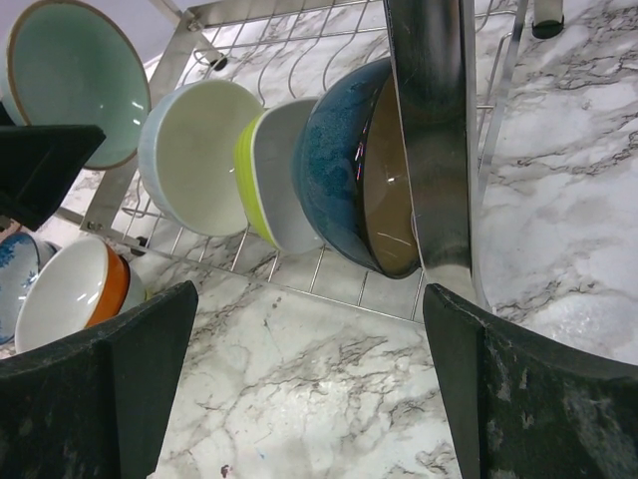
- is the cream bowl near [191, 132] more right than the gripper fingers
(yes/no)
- No
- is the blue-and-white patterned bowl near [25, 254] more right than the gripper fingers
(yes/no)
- No
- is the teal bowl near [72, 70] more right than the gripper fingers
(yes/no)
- No
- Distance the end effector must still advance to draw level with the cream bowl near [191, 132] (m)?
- 0.165 metres
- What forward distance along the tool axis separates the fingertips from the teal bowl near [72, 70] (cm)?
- 21.1 centimetres
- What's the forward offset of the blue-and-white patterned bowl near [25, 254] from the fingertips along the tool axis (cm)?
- 19.6 centimetres
